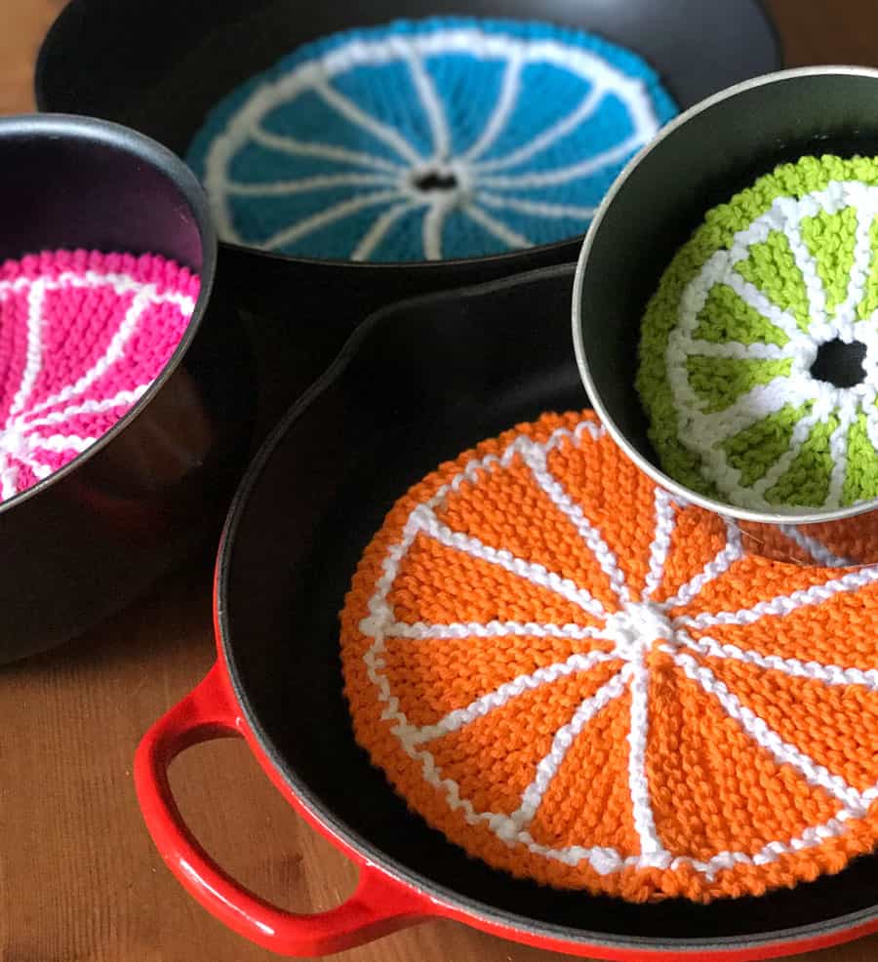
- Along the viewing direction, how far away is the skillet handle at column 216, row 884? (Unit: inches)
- about 23 inches
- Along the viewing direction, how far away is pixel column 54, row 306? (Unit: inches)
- about 29 inches
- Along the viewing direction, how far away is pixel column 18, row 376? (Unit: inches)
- about 29 inches
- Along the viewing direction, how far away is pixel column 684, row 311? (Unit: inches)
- about 26 inches
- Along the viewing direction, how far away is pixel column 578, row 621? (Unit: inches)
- about 26 inches
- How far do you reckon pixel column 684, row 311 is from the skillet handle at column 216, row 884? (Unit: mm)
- about 279 millimetres
